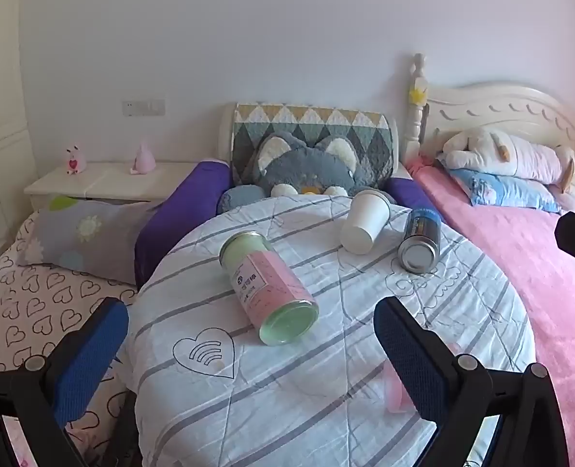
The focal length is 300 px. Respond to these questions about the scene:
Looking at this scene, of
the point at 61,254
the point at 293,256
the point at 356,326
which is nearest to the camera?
the point at 356,326

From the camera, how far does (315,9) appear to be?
1.03m

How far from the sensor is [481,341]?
302 millimetres

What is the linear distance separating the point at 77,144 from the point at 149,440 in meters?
1.76

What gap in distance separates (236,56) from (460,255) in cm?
120.5

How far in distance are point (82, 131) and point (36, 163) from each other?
54.6 cm

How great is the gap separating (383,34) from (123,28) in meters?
1.26

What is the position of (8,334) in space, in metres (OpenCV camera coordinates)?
(-0.911, 0.372, 0.619)

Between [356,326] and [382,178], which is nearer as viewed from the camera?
[356,326]

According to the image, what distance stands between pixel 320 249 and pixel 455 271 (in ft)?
0.75

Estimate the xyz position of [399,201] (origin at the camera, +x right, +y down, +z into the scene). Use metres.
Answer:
(0.399, -0.109, 1.003)

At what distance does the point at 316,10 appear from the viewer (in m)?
1.03

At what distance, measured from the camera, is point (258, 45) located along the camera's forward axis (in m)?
1.13

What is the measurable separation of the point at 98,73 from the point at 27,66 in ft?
2.07

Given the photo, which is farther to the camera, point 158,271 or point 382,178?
point 382,178

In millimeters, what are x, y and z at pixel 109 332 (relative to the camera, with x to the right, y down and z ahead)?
(-60, 36, 86)

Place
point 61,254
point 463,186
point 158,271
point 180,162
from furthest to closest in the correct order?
point 180,162, point 463,186, point 61,254, point 158,271

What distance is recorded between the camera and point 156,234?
0.72m

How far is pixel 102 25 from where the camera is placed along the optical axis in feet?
3.37

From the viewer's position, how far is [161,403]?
0.756ft

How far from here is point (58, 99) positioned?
122.5 cm

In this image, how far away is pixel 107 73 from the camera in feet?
3.85

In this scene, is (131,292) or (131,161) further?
(131,161)
